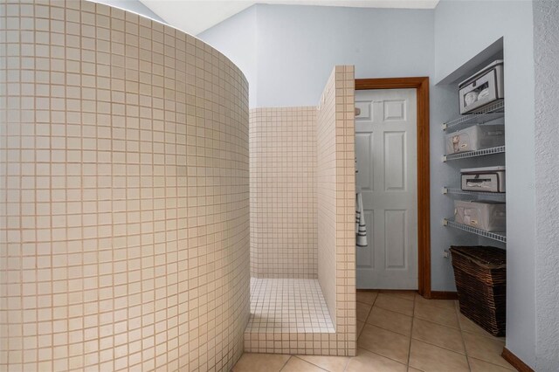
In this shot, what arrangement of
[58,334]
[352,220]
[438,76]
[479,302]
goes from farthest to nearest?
1. [438,76]
2. [479,302]
3. [352,220]
4. [58,334]

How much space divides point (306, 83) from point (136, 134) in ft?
5.75

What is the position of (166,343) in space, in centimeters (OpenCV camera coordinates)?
(-45, 62, 106)

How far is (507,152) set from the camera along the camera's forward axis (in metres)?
1.50

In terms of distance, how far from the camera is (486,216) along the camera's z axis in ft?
5.63

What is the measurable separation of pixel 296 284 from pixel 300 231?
0.43 metres

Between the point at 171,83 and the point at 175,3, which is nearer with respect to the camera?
the point at 171,83

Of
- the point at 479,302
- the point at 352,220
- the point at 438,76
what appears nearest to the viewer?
the point at 352,220

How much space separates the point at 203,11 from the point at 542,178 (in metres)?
2.78

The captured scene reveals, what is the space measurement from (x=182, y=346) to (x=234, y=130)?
100cm

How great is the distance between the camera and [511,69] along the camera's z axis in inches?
57.4

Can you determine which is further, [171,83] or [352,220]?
[352,220]

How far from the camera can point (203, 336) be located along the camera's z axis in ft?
3.91

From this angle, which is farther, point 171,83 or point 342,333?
point 342,333

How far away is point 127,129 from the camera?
97 cm

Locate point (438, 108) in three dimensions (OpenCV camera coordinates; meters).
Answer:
(1.34, -0.65, 2.26)

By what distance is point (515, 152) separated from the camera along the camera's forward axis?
143 centimetres

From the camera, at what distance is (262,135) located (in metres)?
2.32

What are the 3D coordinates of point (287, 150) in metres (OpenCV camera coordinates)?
(0.07, -0.31, 2.32)

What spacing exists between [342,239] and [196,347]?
0.87 meters

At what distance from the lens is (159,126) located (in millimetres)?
1035

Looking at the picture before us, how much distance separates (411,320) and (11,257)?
2198 mm

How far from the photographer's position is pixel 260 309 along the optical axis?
1.76m
